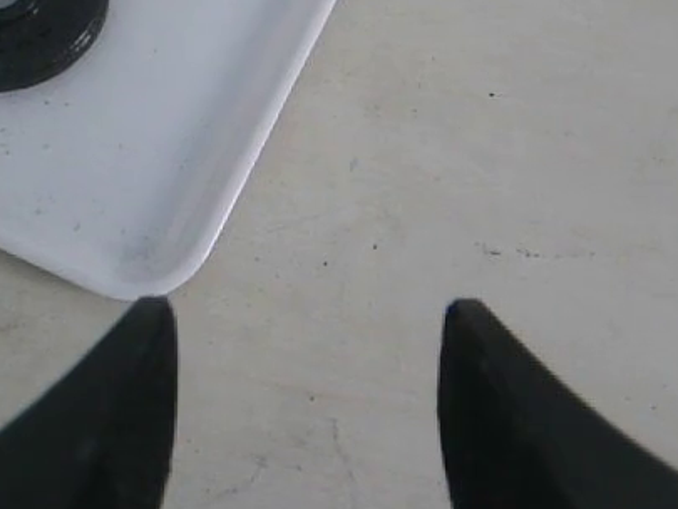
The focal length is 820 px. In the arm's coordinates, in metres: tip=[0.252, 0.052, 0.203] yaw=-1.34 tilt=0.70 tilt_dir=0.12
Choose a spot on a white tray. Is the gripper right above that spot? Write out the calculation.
White tray: pixel (102, 173)
Spot straight below the gripper: (260, 399)
Offset right in the picture ≈ -0.067 m
Offset up in the picture ≈ 0.086 m
Picture right, in the arm's axes = (cos(yaw), sin(yaw)) = (cos(-1.34), sin(-1.34)) = (0.229, -0.973)
Picture up, in the arm's axes = (-sin(yaw), cos(yaw)) = (0.973, 0.229)
Move = offset right × picture right + offset up × picture up = -0.067 × (0.229, -0.973) + 0.086 × (0.973, 0.229) = (0.068, 0.085) m
New position = tip + move = (0.252, 0.052) + (0.068, 0.085) = (0.320, 0.137) m
Length of the move = √(0.068² + 0.085²) = 0.109 m
Lined up (within 0.02 m)? 0.109 ≥ 0.02, so no
